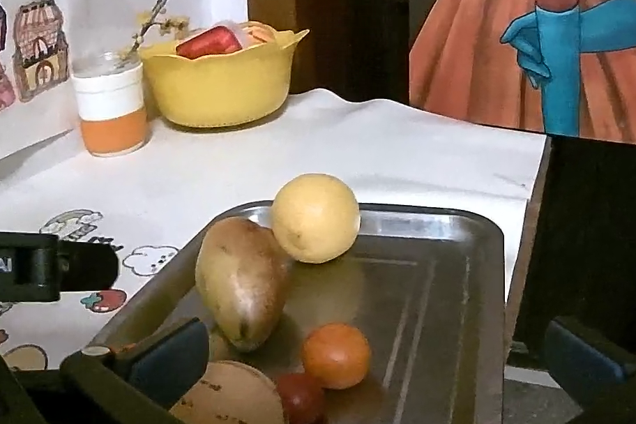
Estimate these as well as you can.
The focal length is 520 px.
the yellow round fruit seen at (314, 216) aperture needed = 54 mm
farther from camera (the metal tray vs the red tomato seen at (302, 396)) = The metal tray
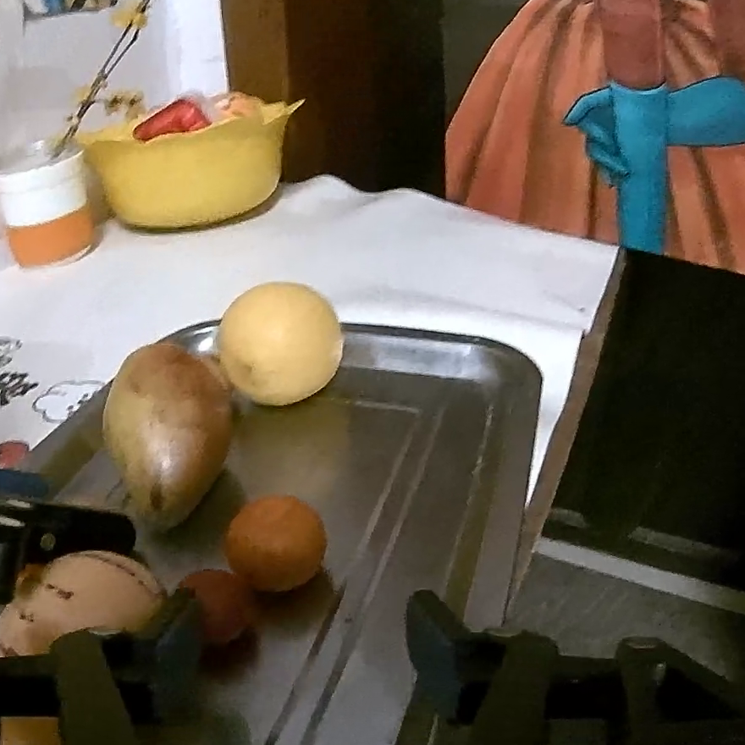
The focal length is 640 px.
the orange fruit seen at (276, 539) aperture needed = 32 mm
farther from camera (the metal tray vs the orange fruit seen at (276, 539)) = The metal tray
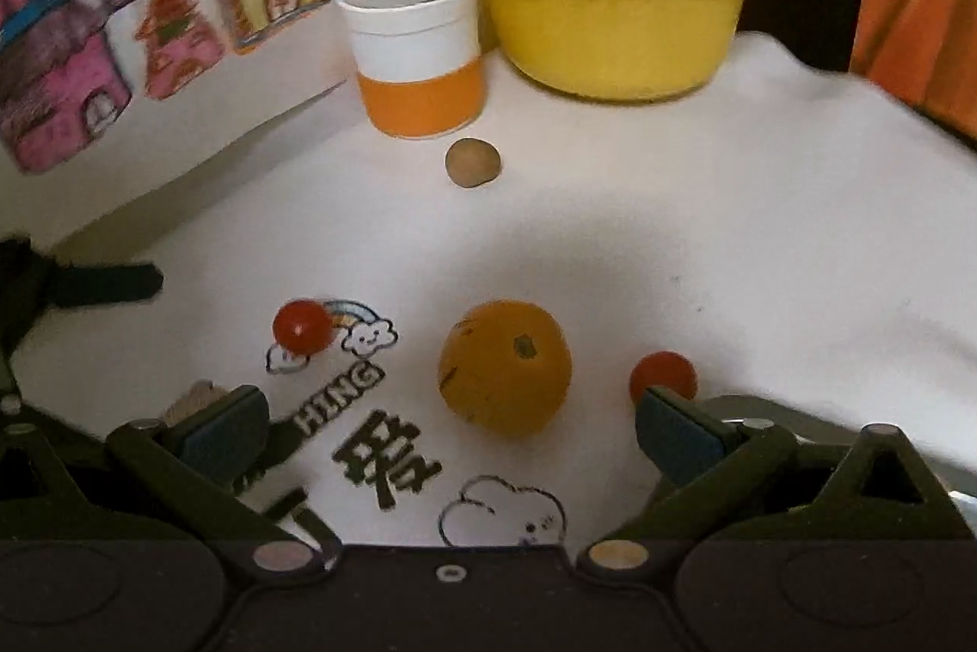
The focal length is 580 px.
the spotted orange-yellow fruit seen at (506, 366) aperture needed = 44 mm
farther from camera (the spotted orange-yellow fruit seen at (506, 366) vs the tan speckled round fruit seen at (473, 162)) = The tan speckled round fruit
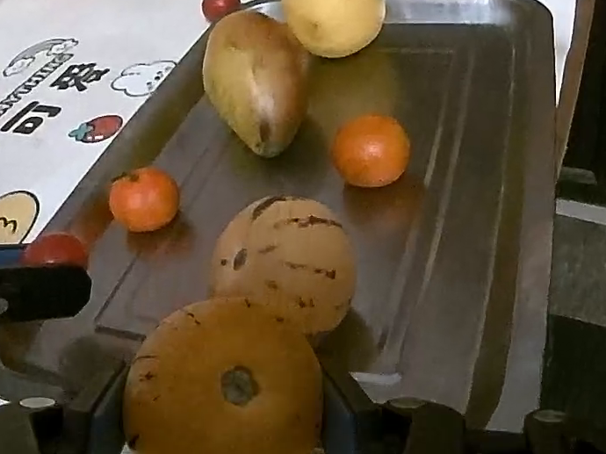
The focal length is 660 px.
farther from camera (the tray vs the orange fruit seen at (369, 146)) = The orange fruit
